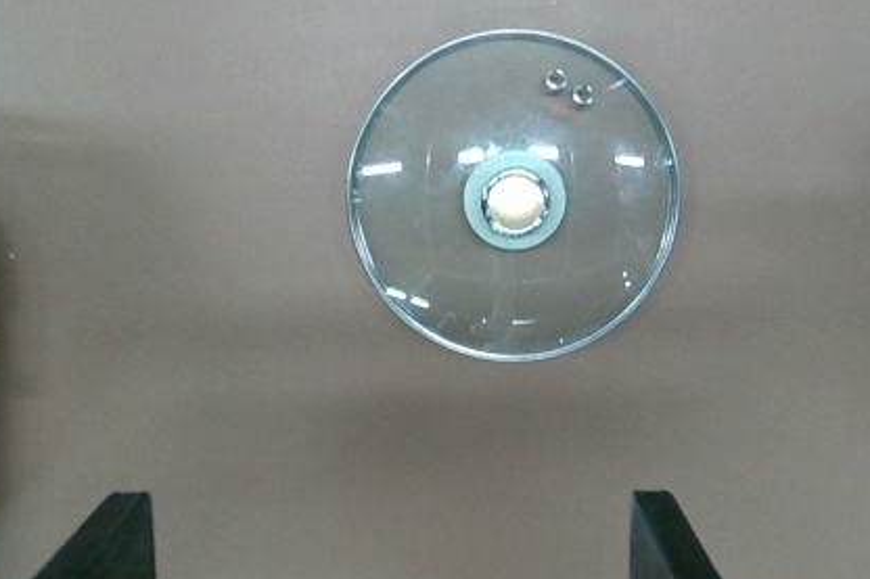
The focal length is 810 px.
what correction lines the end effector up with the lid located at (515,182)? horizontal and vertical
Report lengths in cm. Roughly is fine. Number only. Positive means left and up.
-6, 4
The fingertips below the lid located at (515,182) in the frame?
yes
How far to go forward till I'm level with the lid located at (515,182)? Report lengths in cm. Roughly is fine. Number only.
39
